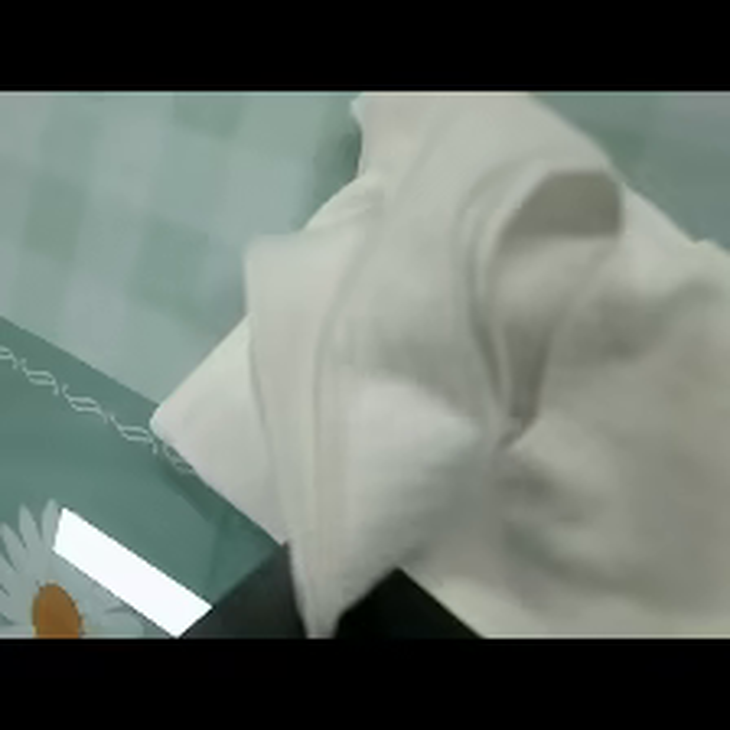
In camera coordinates, the point at 206,184 has a depth of 32.0 cm.
The point at 66,167 sits 36.7 cm from the camera.
From the point at 112,200 to the point at 105,467 it is 12.9 cm.
From the viewpoint of this photo, the point at 112,200 is 35.1 cm away.
The point at 105,467 appears at a camera distance of 36.9 cm.
The point at 92,128 lies at roughly 35.5 cm from the camera.
